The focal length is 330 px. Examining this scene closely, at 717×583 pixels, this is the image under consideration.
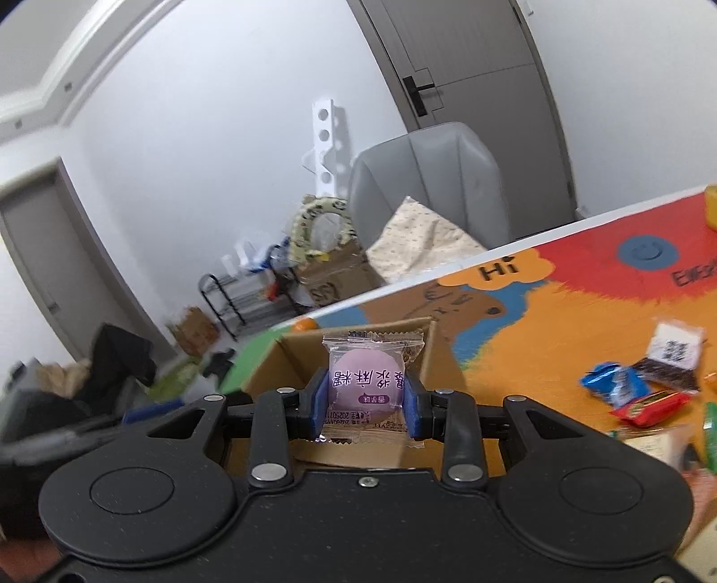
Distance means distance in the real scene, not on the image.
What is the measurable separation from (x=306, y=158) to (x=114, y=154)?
1.594 metres

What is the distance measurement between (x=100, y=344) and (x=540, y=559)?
1721 mm

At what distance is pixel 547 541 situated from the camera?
0.116ft

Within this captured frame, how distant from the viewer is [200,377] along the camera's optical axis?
6.798 ft

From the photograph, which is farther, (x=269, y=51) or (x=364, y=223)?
(x=269, y=51)

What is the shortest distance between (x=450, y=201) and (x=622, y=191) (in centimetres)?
93.4

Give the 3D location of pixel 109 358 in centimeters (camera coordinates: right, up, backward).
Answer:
(-120.0, -28.5, -119.8)

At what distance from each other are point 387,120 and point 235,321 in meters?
1.787

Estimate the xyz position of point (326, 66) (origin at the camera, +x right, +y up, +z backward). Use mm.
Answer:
(-225, 1259, -1512)

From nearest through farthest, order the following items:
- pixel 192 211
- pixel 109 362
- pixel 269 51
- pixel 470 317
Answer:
pixel 470 317 < pixel 109 362 < pixel 269 51 < pixel 192 211

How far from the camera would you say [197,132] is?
5.694 feet

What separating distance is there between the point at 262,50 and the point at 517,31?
144.1cm

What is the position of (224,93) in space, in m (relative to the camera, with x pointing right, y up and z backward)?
(-0.859, 1.210, -1.604)

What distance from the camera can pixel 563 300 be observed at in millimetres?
343

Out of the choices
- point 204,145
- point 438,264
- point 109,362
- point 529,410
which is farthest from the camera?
point 204,145

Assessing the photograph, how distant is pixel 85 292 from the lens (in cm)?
194.0

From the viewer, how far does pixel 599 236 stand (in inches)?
15.95

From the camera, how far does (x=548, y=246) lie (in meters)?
0.444

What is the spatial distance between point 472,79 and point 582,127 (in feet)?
2.103

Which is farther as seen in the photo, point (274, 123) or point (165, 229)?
point (165, 229)

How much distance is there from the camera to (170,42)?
1396mm

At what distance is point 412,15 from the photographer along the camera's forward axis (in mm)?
1313

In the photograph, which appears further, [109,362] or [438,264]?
[109,362]
